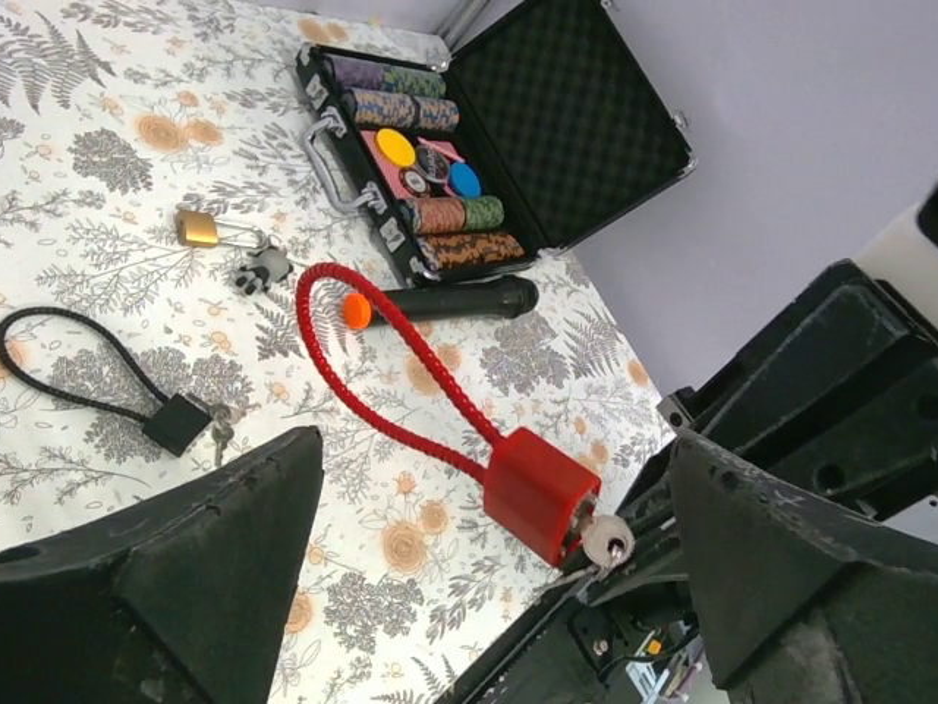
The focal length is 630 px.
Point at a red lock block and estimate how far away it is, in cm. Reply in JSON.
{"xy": [537, 484], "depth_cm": 18.1}
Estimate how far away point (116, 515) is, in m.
0.09
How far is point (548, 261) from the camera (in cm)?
85.3
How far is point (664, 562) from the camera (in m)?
0.19
